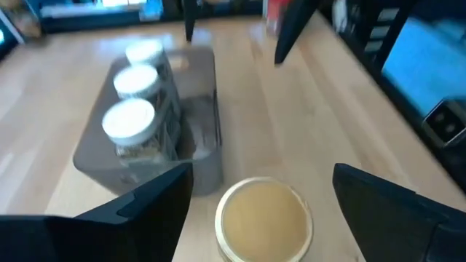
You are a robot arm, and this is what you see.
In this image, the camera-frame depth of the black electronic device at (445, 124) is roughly 11.0 inches.
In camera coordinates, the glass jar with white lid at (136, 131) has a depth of 7.5 inches.
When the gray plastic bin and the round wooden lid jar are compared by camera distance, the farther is the gray plastic bin.
